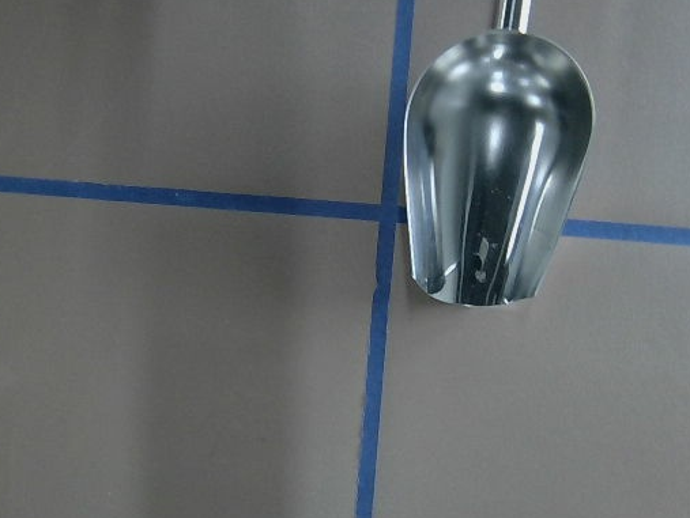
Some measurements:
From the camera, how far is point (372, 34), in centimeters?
37.2
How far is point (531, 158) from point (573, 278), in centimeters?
8.0
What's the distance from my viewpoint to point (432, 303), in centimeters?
37.1
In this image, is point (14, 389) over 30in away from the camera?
no
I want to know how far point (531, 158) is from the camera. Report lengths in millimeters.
335
